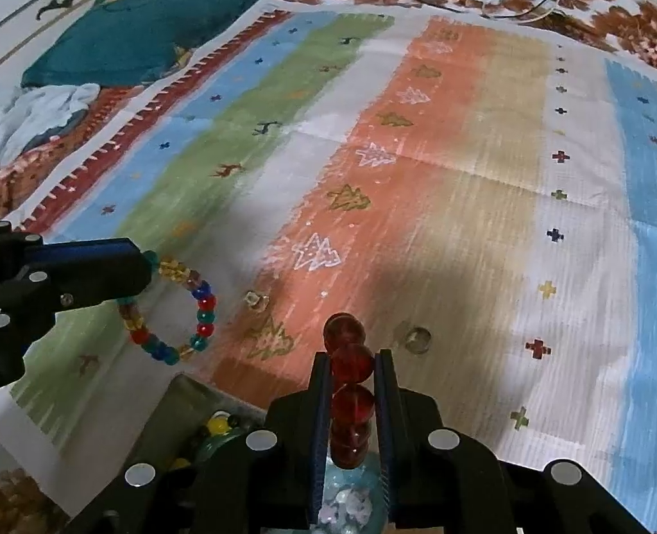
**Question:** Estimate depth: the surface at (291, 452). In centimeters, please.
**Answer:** 8

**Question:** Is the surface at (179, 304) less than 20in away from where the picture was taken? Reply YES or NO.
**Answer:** YES.

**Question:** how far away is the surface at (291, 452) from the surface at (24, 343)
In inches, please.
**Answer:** 3

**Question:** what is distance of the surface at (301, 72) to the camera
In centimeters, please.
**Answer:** 52

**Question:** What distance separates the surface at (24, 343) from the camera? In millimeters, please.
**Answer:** 88

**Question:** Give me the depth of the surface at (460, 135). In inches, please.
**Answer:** 16

